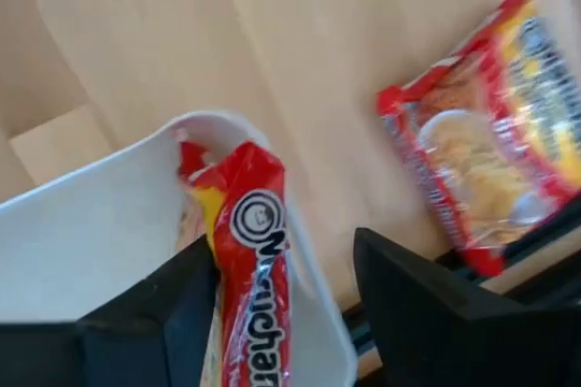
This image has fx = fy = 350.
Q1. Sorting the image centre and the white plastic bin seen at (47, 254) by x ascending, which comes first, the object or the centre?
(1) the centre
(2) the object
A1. 2

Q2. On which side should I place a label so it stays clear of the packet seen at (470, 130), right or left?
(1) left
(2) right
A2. 1

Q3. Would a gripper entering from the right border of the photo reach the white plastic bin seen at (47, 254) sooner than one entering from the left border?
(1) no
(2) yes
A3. 1

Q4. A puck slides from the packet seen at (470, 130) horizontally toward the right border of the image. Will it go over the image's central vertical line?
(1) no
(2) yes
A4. 1

